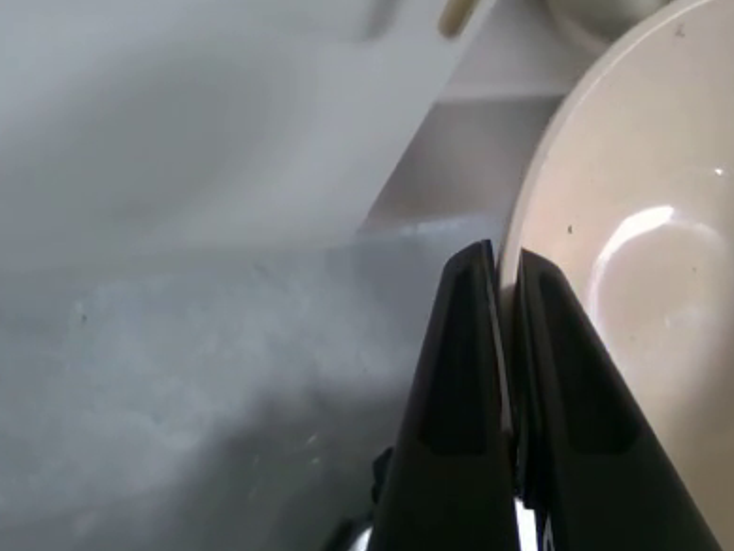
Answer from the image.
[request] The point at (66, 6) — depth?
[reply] 24.4 cm.
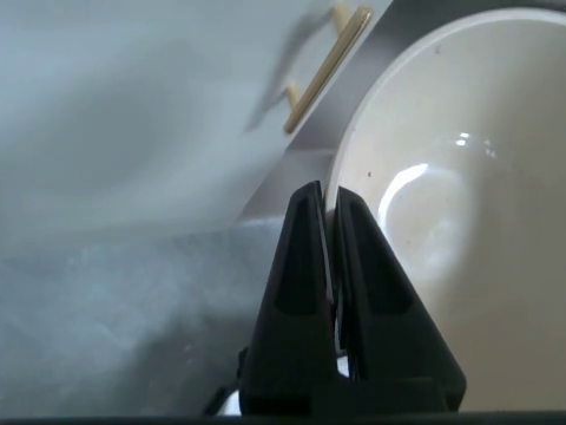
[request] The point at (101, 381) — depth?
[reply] 70.8 cm.
